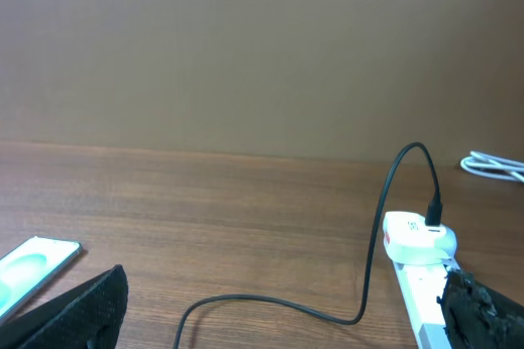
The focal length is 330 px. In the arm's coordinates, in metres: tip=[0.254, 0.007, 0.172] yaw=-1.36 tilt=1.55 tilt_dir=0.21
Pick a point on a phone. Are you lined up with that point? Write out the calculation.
Phone: pixel (0, 289)
Spot straight below the gripper: below the image
Offset right in the image ≈ -0.266 m
Offset up in the image ≈ 0.157 m
Image right, in the arm's axes = (cos(yaw), sin(yaw)) = (cos(-1.36), sin(-1.36)) = (0.209, -0.978)
Image up, in the arm's axes = (-sin(yaw), cos(yaw)) = (0.978, 0.209)
Move = offset right × image right + offset up × image up = -0.266 × (0.209, -0.978) + 0.157 × (0.978, 0.209) = (0.098, 0.293) m
New position = tip + move = (0.254, 0.007) + (0.098, 0.293) = (0.352, 0.300) m
Length of the move = √(0.098² + 0.293²) = 0.309 m
Lined up (within 0.02 m)? 0.309 ≥ 0.02, so no
